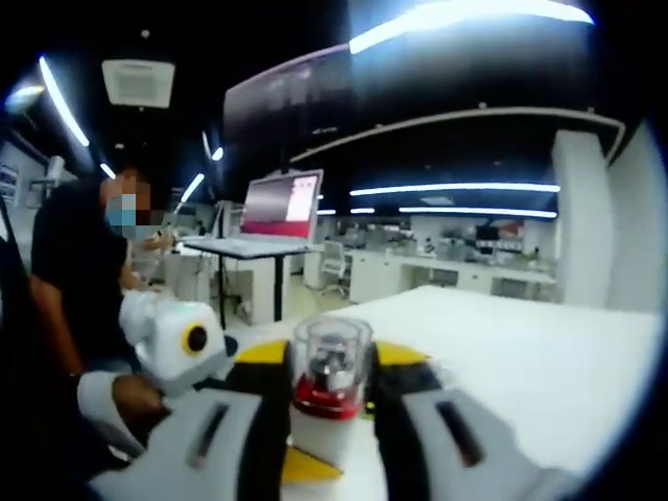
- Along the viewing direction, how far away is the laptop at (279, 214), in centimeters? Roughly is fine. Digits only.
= 73
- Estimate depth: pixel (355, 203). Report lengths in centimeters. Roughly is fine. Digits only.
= 528
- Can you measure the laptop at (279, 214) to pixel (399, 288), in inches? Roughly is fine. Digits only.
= 94
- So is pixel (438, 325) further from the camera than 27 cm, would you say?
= Yes.
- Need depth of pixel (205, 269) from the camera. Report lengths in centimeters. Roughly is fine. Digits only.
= 157
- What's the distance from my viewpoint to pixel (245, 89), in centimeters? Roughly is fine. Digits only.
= 69
